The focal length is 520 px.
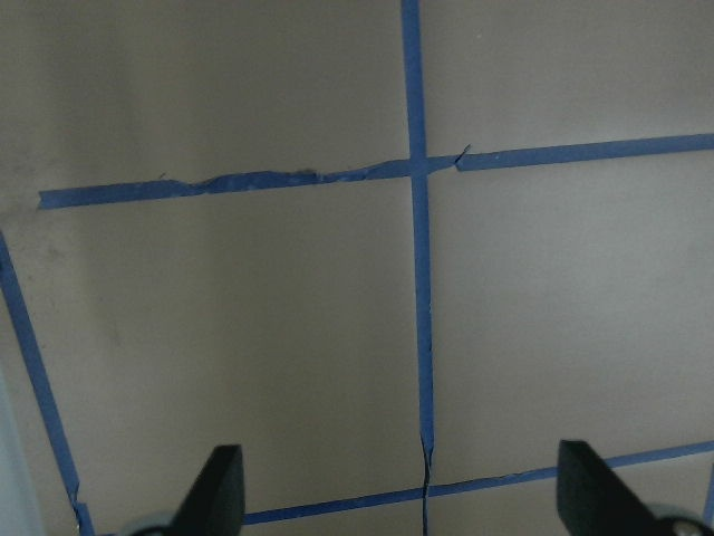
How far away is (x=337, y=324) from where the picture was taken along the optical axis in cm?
32.5

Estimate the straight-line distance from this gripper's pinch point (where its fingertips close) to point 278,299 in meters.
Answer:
0.172

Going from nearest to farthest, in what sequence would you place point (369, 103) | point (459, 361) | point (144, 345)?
point (369, 103) → point (144, 345) → point (459, 361)

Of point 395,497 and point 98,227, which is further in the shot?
point 395,497

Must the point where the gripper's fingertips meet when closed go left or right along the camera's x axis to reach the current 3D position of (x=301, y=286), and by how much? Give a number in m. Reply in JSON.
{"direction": "left", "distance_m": 0.049}

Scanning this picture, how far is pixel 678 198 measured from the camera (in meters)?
0.328

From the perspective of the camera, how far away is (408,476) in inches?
14.63

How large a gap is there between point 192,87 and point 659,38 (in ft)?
0.864

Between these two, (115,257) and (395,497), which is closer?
(115,257)

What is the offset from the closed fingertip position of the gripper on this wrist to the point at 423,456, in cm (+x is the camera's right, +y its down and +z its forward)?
(3.2, 7.6, 20.8)

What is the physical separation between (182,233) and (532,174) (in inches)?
8.23

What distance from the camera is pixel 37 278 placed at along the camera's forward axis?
0.291 metres

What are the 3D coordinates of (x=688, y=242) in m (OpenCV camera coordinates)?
(0.215, -0.014, 0.340)

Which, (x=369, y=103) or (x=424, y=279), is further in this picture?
(x=424, y=279)

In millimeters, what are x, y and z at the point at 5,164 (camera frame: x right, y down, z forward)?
(-189, -53, 270)

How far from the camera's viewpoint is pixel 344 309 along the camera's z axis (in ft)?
1.058

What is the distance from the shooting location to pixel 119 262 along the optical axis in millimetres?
294

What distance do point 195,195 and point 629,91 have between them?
0.847 ft

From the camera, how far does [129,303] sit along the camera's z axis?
303 mm

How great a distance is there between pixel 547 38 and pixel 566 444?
0.232 meters

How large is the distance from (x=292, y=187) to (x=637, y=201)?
216 mm

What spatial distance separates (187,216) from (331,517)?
0.239 metres

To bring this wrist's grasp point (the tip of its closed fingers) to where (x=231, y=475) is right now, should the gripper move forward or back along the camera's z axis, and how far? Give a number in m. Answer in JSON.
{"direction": "back", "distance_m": 0.028}

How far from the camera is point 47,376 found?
0.310m

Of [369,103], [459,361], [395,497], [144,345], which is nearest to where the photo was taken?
[369,103]

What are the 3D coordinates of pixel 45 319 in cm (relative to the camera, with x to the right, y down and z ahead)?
(-18.5, 3.2, 29.9)

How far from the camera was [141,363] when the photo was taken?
31.6 centimetres
